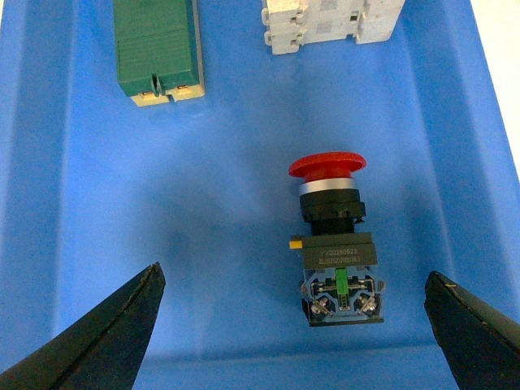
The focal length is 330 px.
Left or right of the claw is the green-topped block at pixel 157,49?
Left
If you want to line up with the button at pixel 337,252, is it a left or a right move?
Right
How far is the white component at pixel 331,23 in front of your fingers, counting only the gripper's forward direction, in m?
0.13 m
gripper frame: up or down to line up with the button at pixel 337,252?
Down
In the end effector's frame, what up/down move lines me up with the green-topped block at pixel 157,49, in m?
Up by 0.05 m
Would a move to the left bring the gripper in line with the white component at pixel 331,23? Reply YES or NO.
NO
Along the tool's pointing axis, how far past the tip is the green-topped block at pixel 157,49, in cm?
12 cm
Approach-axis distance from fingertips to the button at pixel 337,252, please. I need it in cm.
4 cm
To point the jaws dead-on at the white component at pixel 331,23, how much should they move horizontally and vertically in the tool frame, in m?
Right by 0.03 m, up by 0.06 m
